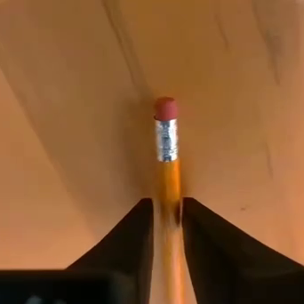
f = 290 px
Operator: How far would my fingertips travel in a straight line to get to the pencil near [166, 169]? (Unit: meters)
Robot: 0.017 meters.
